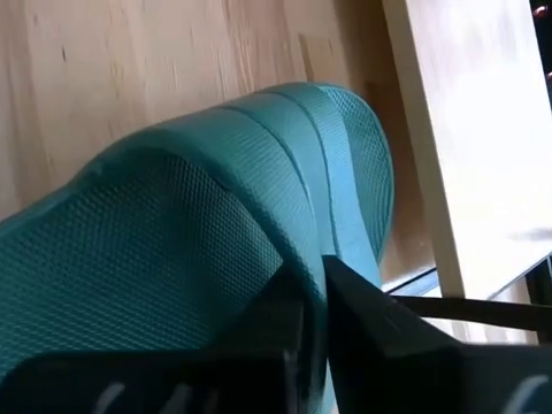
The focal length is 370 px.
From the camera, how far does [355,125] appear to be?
16.7 cm

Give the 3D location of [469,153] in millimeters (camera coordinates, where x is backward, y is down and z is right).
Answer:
(-201, -29, 106)

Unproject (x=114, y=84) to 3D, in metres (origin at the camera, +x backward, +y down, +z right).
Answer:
(-0.136, -0.045, -0.059)

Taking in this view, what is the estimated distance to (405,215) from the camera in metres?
0.237

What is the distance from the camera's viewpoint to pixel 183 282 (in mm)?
114

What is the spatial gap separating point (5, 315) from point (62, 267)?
0.66 inches

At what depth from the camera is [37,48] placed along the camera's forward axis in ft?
0.402

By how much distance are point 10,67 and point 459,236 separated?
0.197 meters

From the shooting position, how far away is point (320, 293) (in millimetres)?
83

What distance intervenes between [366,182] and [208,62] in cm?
8.8

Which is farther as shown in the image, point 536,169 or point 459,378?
point 536,169

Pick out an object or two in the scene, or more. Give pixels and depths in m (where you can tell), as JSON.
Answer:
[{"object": "teal slide", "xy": [317, 274], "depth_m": 0.087}, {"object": "ribbed strap", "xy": [309, 137]}]

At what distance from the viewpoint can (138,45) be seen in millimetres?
144

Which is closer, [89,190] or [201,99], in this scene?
[89,190]

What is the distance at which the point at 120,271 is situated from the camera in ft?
0.348

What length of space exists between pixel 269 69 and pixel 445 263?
0.131m

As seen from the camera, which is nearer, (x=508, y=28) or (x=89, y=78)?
(x=89, y=78)

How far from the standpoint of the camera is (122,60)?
0.139 meters
